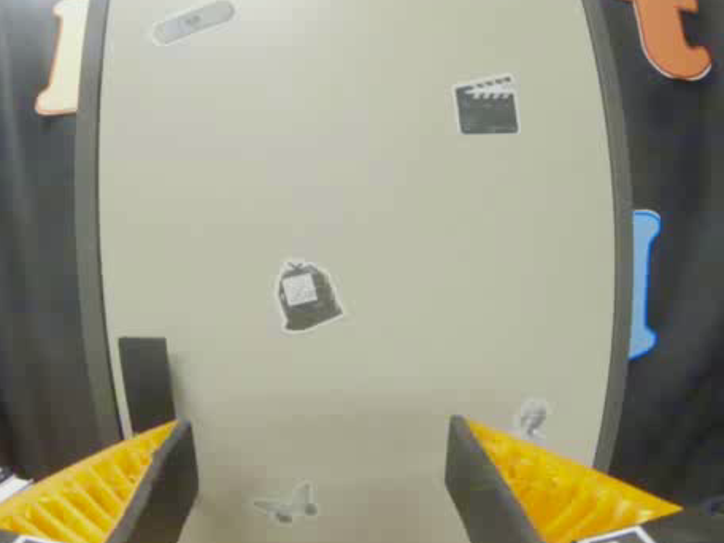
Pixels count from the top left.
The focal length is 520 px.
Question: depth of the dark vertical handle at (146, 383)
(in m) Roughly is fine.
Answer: Approximately 0.29 m.

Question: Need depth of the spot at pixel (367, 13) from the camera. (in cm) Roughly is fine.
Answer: Approximately 29 cm.

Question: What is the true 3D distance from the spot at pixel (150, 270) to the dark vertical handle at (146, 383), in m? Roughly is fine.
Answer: ~0.08 m

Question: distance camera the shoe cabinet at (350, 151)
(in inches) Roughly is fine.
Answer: Around 12 in.

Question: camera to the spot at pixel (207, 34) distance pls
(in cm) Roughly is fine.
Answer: It's 28 cm away.

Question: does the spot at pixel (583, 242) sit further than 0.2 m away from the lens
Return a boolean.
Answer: true

